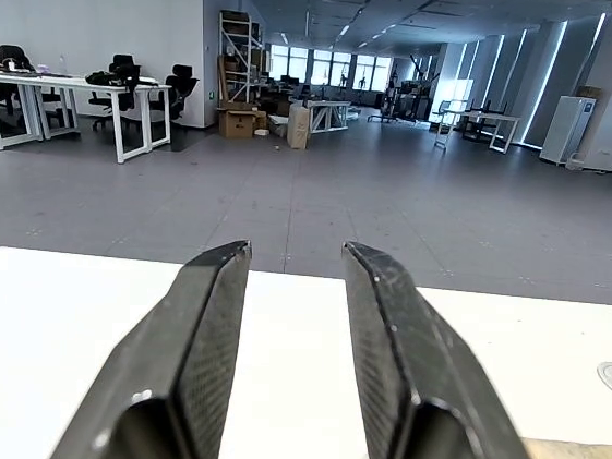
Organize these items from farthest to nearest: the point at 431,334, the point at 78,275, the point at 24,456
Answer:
1. the point at 78,275
2. the point at 24,456
3. the point at 431,334

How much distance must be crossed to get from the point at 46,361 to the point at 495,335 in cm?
38.9

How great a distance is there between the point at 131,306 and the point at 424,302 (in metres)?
0.313

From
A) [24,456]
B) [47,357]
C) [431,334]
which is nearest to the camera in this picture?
[431,334]

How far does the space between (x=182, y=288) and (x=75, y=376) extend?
0.242m

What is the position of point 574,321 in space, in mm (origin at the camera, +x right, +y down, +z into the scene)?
(288, 99, 355)

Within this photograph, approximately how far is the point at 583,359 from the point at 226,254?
0.372 metres

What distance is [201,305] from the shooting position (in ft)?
0.209

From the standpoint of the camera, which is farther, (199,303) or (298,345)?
(298,345)

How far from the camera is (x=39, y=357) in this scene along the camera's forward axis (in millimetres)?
250

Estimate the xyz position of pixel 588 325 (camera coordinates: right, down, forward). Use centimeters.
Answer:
(30.1, 10.2, 35.2)

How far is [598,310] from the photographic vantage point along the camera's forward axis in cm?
37.9

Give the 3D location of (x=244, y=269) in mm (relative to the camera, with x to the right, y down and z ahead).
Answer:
(-17, 11, 91)

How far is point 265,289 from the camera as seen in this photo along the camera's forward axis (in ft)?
1.153

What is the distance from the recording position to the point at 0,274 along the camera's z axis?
334 mm

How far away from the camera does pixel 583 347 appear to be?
0.320m

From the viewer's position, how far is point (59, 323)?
284 millimetres

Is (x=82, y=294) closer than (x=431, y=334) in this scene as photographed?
No

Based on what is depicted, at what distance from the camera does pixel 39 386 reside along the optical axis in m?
0.229

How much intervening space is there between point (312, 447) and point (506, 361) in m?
0.195

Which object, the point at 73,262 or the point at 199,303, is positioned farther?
the point at 73,262

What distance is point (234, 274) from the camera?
0.268 ft
